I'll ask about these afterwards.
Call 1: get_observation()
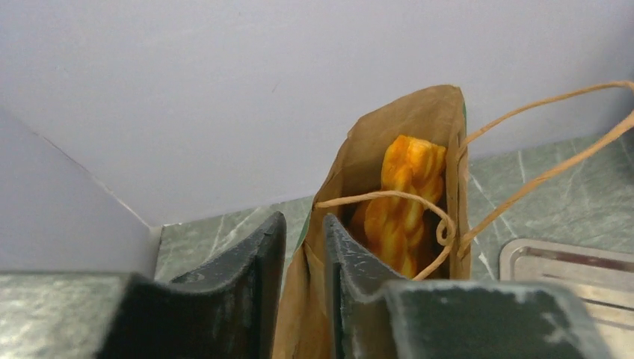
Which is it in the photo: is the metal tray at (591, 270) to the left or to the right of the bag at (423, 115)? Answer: Right
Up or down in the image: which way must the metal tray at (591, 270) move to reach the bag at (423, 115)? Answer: Up
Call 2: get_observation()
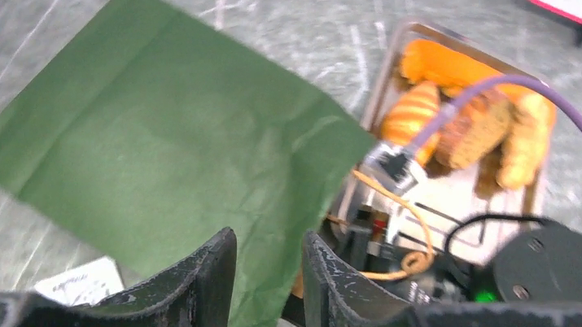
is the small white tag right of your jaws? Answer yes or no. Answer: No
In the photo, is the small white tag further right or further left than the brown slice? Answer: Left
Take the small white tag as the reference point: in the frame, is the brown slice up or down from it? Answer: Up
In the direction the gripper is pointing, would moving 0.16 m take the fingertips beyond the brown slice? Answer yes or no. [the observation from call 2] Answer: No
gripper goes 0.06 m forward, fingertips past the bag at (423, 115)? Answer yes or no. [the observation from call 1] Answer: No
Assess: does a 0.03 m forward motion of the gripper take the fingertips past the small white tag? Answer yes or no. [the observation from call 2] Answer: No
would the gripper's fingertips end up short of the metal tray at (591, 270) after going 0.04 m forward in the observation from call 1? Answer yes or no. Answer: Yes
